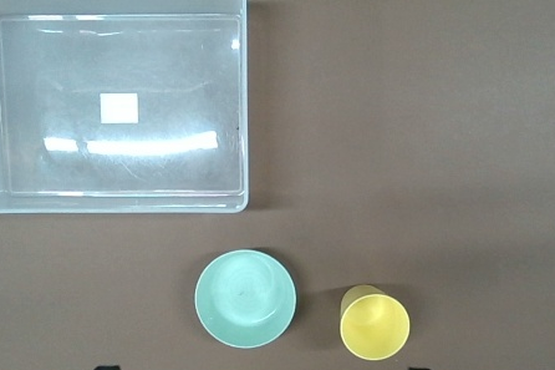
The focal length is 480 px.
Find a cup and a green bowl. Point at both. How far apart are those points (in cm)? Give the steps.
Cup: at (373, 322), depth ≈ 60.8 cm
Green bowl: at (244, 289), depth ≈ 61.2 cm
Difference in the image plane ≈ 16.8 cm
Depth difference = 61.2 − 60.8 = 0.4 cm
Distance = √(difference in the image plane² + depth difference²) = √(16.8² + 0.4²) = 16.8 cm
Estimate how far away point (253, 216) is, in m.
0.603
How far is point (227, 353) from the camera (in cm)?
62.2
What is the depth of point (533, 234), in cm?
61.1
